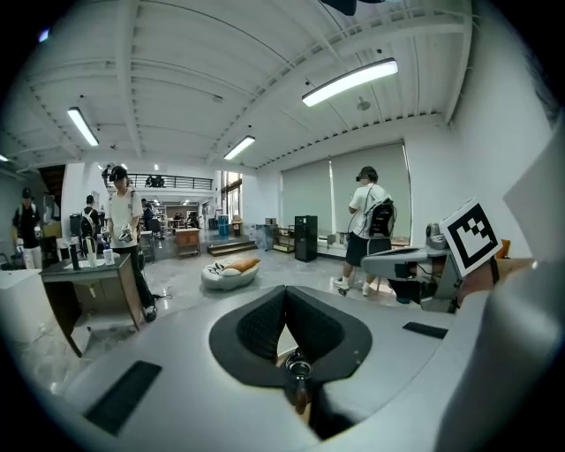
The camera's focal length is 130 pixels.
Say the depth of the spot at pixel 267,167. 4.30 m
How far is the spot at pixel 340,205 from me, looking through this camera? 3.04 m
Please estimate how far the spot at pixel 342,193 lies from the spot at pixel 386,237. 1.91 m
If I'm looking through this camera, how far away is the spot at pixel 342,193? 2.97 m
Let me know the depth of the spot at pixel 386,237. 1.29 m
